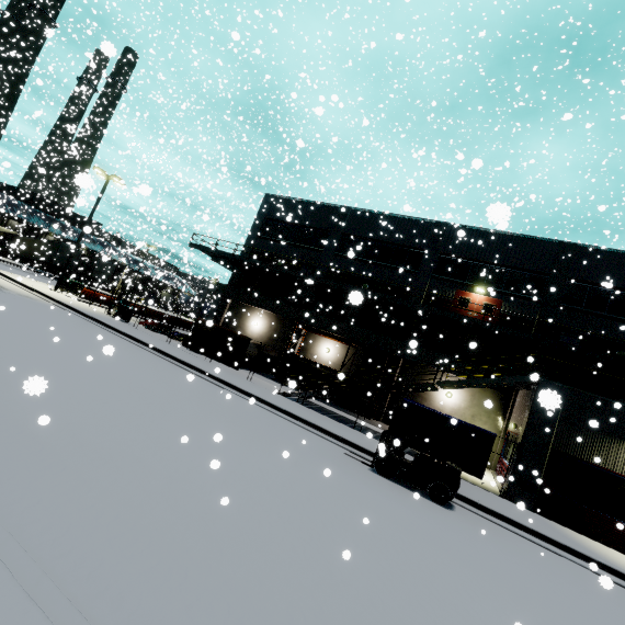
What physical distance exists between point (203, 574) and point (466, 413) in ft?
69.8

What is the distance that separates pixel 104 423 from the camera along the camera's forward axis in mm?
7300

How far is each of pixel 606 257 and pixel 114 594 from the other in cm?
2737

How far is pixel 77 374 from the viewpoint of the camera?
32.5 feet

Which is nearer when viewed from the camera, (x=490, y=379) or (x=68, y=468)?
(x=68, y=468)

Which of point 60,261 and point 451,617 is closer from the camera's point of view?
point 451,617

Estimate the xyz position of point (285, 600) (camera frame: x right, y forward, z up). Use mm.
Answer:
(-309, 4180, -3414)

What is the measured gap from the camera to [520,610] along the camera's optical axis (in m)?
5.95

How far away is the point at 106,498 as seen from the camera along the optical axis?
4.89m

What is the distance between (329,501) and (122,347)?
13.0 metres

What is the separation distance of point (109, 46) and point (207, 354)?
1726cm

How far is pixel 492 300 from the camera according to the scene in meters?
23.0

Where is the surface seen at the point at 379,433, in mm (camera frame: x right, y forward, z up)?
(3657, 18739, -6501)

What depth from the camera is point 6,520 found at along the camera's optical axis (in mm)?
3879

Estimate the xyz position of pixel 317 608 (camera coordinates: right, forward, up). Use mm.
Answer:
(69, 4248, -3570)

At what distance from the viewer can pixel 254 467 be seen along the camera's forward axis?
792cm

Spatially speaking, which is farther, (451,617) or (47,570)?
(451,617)

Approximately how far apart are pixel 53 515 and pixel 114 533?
72 cm

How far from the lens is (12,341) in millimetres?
10742

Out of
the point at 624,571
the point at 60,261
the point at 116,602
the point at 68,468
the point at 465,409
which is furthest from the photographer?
the point at 60,261

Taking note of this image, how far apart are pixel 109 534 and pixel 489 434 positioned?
1419cm

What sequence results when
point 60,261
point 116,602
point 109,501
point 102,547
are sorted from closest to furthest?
point 116,602
point 102,547
point 109,501
point 60,261

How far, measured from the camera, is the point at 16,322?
44.0ft
